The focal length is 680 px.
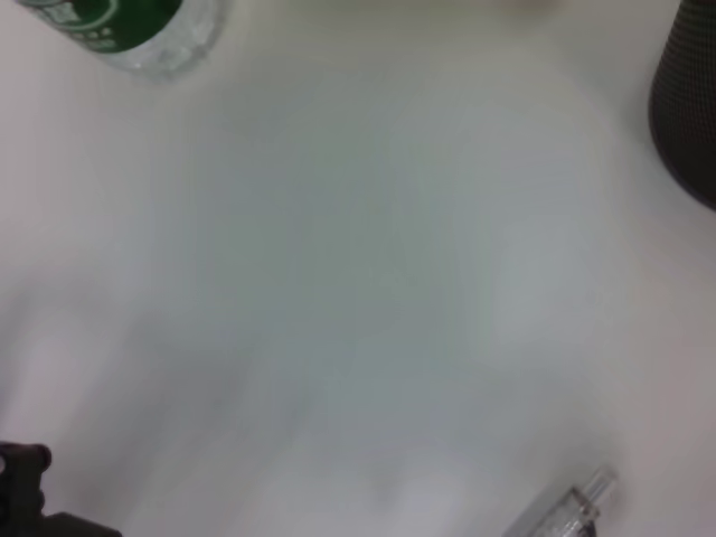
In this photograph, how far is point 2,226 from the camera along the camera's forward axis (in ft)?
0.932

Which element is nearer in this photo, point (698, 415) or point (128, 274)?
point (698, 415)

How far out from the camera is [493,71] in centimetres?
23.7

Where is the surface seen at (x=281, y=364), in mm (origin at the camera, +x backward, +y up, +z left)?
(-243, -34, 30)

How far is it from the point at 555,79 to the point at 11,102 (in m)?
0.223

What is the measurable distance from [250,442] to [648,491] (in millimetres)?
132

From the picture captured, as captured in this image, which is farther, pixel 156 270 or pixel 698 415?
pixel 156 270

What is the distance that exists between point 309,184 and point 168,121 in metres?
0.066

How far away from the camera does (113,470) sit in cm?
25.6

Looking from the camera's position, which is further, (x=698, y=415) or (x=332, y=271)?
(x=332, y=271)

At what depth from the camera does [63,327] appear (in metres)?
0.270

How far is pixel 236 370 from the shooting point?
0.248 m

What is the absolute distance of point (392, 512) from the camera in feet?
0.736

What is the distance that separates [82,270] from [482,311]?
0.158 metres

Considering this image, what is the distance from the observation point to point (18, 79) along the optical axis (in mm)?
292

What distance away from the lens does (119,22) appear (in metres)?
0.227

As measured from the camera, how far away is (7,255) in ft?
0.923

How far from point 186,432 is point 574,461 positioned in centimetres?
13.6

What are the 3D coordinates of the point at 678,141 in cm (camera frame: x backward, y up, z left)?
(-20.5, 3.9, -9.4)

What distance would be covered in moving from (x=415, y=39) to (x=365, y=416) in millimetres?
136

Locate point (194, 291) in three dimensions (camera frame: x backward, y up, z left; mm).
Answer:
(-256, -8, 65)
